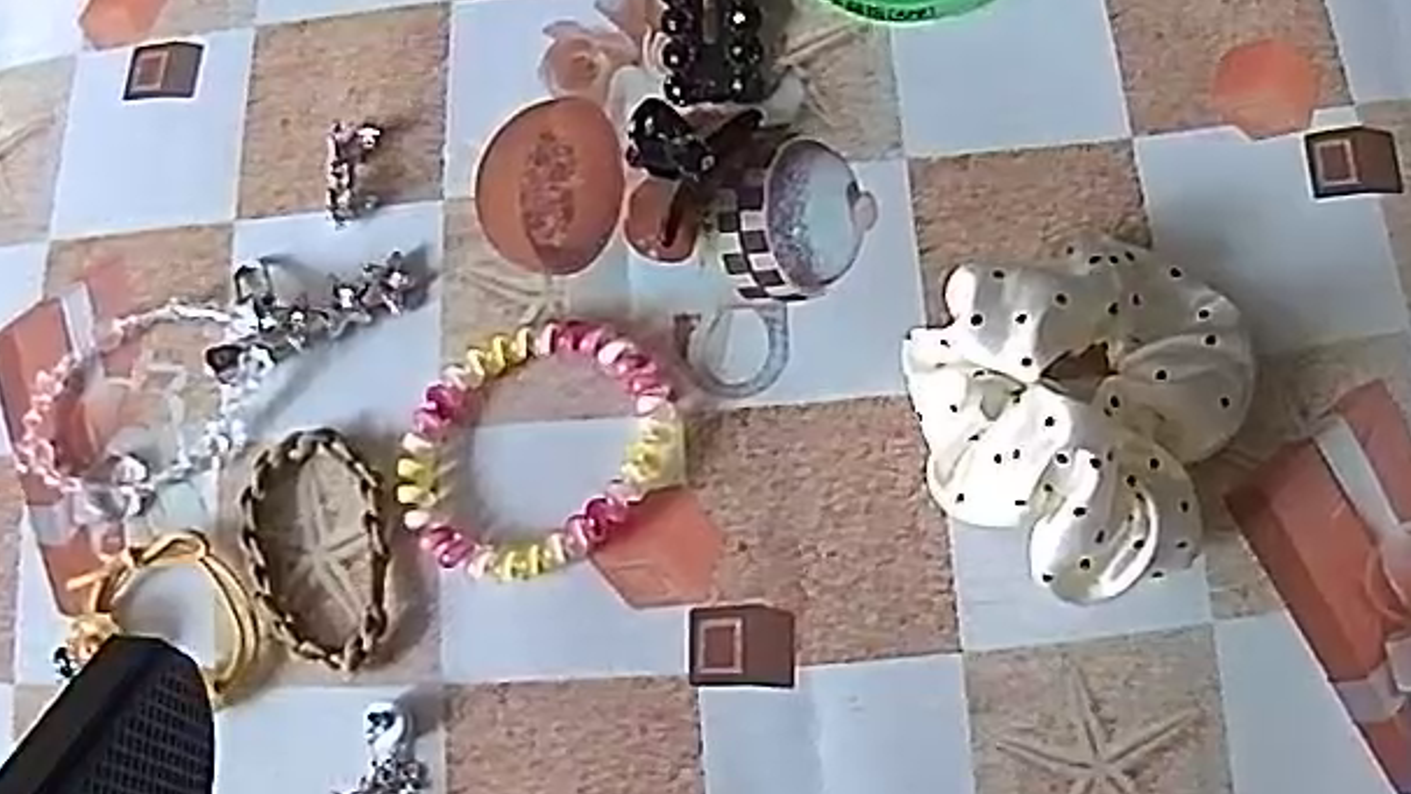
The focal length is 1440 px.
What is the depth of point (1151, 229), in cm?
37.5
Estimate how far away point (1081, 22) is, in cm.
40.0
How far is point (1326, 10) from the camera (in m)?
0.390
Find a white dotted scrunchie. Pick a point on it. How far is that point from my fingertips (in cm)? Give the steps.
Where the fingertips would meet: pixel (822, 638), depth ≈ 12.9 cm
White dotted scrunchie: pixel (1074, 394), depth ≈ 30.3 cm
Ahead = object depth − fingertip depth = 30.3 − 12.9 = 17.4 cm
Right of the fingertips ≈ 5.6 cm
Down from the fingertips ≈ -0.4 cm
Straight-line distance = √(ahead² + right² + down²) = √(17.4² + 5.6² + (-0.4)²) = 18.3 cm
